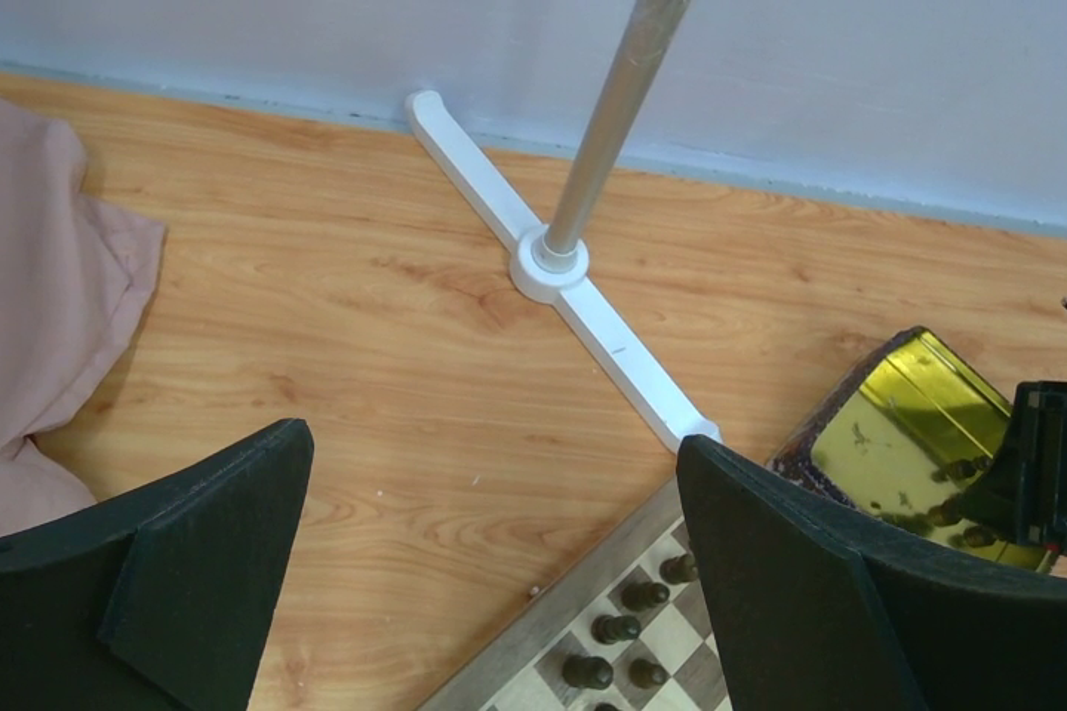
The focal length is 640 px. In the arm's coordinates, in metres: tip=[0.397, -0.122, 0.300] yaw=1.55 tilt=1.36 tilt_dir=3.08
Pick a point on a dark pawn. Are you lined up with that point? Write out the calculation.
Dark pawn: pixel (586, 670)
Where the gripper would land if lowered straight down: (414, 599)
Offset right in the picture ≈ 0.092 m
Offset up in the picture ≈ -0.039 m
Picture right, in the arm's axes = (cos(yaw), sin(yaw)) = (cos(1.55), sin(1.55)) = (0.021, 1.000)
Picture up, in the arm's axes = (-sin(yaw), cos(yaw)) = (-1.000, 0.021)
Move = offset right × picture right + offset up × picture up = 0.092 × (0.021, 1.000) + (-0.039) × (-1.000, 0.021) = (0.041, 0.091) m
New position = tip + move = (0.397, -0.122) + (0.041, 0.091) = (0.438, -0.031) m
Distance to move = √(0.041² + 0.091²) = 0.100 m
Lined up (within 0.02 m)? 0.100 ≥ 0.02, so no
